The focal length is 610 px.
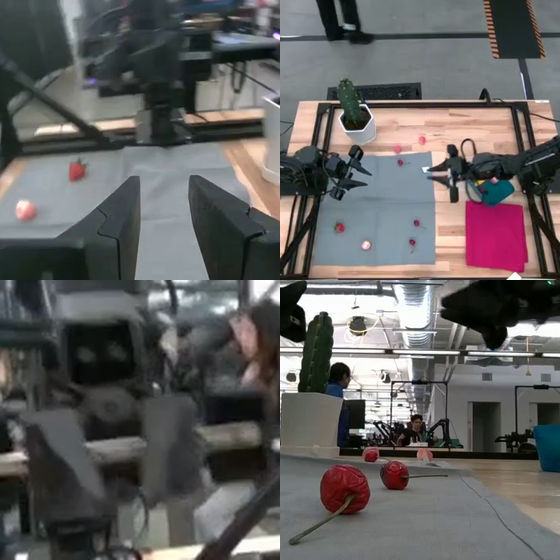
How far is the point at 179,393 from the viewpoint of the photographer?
356 millimetres

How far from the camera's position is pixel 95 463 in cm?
33.6

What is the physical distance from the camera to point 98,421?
35.7 cm

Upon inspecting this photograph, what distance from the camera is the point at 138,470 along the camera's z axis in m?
0.352

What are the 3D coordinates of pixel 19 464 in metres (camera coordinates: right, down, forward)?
(-0.063, 0.025, 0.356)

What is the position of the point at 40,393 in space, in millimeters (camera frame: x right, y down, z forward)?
(-54, -14, 375)

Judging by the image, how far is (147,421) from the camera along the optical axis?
342 millimetres

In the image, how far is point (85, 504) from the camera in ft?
1.066

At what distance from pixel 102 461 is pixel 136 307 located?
0.092 meters

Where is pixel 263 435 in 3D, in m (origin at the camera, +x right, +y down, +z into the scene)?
(0.076, 0.009, 0.370)

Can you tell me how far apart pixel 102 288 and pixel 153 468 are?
0.132 meters

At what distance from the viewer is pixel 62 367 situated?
36.8 cm

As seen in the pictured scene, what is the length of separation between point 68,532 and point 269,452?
0.377m

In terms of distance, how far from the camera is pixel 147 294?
1.312 ft

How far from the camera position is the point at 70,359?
1.198 feet
